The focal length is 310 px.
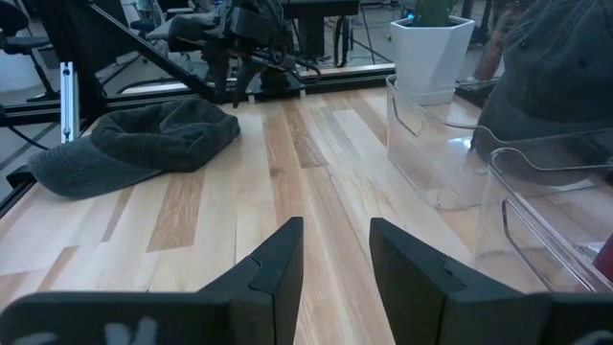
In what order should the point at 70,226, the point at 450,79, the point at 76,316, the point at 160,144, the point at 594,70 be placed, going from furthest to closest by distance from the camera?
the point at 450,79 → the point at 160,144 → the point at 70,226 → the point at 594,70 → the point at 76,316

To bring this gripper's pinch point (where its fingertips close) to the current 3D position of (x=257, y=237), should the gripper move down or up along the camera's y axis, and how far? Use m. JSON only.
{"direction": "down", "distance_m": 0.047}

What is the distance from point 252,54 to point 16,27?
326.2 centimetres

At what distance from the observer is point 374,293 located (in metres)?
0.260

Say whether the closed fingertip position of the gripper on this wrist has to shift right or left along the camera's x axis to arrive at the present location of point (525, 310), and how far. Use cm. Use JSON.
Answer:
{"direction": "right", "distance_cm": 1.8}

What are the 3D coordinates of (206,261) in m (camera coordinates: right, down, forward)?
(-0.097, 0.084, 0.297)

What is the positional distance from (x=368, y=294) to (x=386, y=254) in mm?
191

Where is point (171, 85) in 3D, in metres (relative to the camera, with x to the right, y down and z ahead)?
(-0.307, -0.199, 0.701)

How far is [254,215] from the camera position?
1.150 ft

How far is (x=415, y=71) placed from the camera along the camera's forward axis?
57.6cm

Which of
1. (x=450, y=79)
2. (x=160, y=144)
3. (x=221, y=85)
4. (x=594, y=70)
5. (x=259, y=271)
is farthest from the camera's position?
(x=450, y=79)

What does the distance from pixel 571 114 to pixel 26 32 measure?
3790 millimetres

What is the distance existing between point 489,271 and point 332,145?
0.274 meters

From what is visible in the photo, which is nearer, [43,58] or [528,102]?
[528,102]

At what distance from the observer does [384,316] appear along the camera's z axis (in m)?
0.243

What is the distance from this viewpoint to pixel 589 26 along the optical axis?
0.301m

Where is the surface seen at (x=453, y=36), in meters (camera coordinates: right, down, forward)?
(0.247, -0.231, 0.522)

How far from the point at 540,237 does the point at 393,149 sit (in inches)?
10.12

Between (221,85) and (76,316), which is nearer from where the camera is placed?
(76,316)

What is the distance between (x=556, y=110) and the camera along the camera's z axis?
344 mm

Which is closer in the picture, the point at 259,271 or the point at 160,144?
the point at 259,271

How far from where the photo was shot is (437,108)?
0.578m

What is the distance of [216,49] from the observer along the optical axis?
437 millimetres

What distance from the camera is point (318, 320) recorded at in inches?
9.51

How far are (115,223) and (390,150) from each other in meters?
0.356

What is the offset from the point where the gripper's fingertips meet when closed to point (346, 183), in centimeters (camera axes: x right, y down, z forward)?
(3.8, -0.6, 28.6)

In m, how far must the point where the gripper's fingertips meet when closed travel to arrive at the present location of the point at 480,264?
0.234
